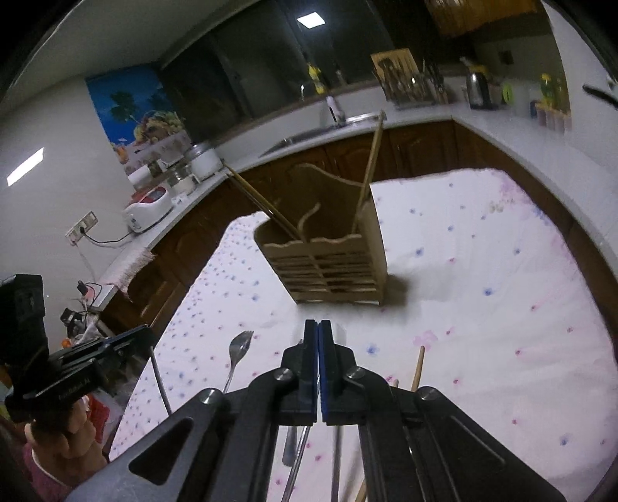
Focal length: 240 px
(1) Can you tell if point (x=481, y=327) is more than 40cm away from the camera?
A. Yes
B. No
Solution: B. No
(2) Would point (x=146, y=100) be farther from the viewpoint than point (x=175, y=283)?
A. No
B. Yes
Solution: B. Yes
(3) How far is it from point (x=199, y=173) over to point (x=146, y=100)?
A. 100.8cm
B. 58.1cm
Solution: A. 100.8cm
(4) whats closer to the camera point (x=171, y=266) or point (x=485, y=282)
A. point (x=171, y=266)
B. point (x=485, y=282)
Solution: B. point (x=485, y=282)
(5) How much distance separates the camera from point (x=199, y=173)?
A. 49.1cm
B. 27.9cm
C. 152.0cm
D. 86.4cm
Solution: C. 152.0cm
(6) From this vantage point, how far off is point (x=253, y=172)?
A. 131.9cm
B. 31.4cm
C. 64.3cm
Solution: A. 131.9cm
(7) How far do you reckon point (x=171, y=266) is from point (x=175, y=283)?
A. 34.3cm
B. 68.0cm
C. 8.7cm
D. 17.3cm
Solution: C. 8.7cm
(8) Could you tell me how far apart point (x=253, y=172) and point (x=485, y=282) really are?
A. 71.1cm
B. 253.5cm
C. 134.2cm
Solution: C. 134.2cm
